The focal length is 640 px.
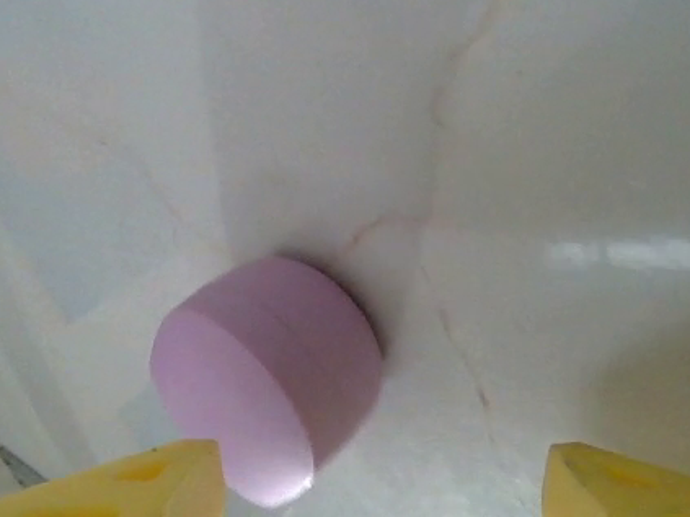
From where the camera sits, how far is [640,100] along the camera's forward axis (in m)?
0.065

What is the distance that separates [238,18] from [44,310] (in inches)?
8.32

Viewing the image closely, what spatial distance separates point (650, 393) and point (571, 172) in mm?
33

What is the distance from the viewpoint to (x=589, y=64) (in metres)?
0.066

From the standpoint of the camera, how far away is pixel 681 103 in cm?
6.2

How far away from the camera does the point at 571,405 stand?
9.4cm

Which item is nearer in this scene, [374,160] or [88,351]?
[374,160]

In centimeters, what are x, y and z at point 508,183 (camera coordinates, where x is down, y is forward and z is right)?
(-1.0, 8.1, 2.1)

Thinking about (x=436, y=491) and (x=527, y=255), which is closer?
(x=527, y=255)

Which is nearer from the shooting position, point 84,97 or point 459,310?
point 459,310

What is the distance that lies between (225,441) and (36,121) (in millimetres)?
110

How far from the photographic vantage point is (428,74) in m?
0.081

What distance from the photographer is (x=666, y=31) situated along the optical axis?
0.195 feet

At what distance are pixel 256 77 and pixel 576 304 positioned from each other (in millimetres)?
61

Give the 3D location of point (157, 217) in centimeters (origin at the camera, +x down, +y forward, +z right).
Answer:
(-1.0, 15.5, -4.5)

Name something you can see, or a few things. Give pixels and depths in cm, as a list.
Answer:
- lilac case (273, 379): 9.9 cm

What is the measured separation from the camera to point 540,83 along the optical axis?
2.80 inches

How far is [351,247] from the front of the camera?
4.34 inches
